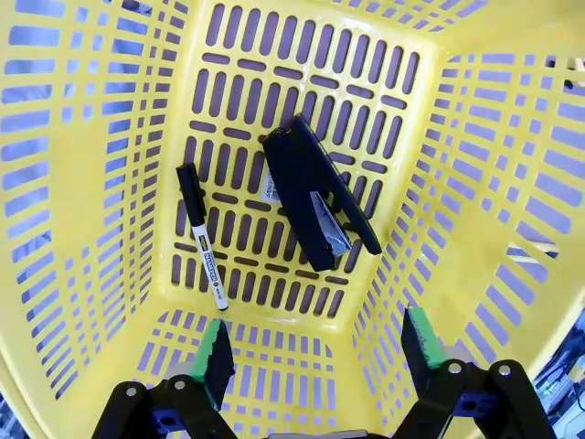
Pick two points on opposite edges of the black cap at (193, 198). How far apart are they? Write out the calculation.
Real span ≈ 4.9 cm
Opposite edges: (185, 164), (200, 224)
Span in pixels = sqrt((200 - 185)^2 + (224 - 164)^2) = 62 px
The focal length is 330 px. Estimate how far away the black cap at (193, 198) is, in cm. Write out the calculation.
Depth = focal length * real span / span in pixels = 330 * 4.9 / 62 = 26.1 cm
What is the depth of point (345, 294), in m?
0.304
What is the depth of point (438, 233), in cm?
20.5
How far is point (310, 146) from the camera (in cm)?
22.2
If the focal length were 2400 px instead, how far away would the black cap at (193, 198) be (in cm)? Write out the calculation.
Depth = focal length * real span / span in pixels = 2400 * 4.9 / 62 = 189.7 cm
